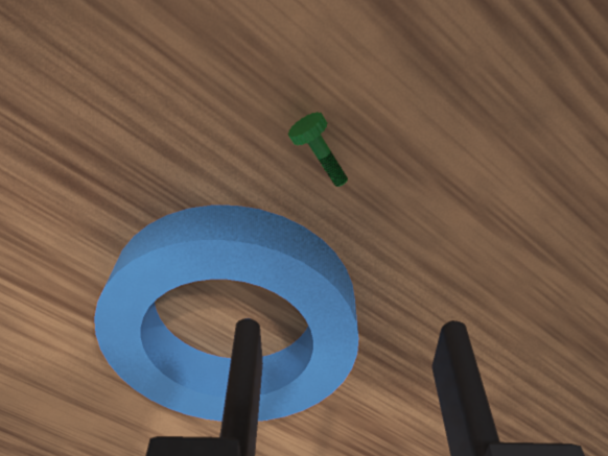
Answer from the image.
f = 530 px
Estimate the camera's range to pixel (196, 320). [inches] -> Pixel (196, 320) sits 10.2 in from the camera.
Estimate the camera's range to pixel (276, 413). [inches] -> Pixel (276, 413) sits 10.3 in from the camera.
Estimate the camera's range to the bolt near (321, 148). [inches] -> The bolt near (321, 148) sits 7.5 in from the camera.
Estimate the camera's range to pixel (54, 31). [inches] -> Pixel (54, 31) sits 7.0 in from the camera.
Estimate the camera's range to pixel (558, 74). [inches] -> Pixel (558, 74) sits 7.3 in from the camera.
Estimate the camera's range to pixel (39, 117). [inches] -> Pixel (39, 117) sits 7.7 in from the camera.
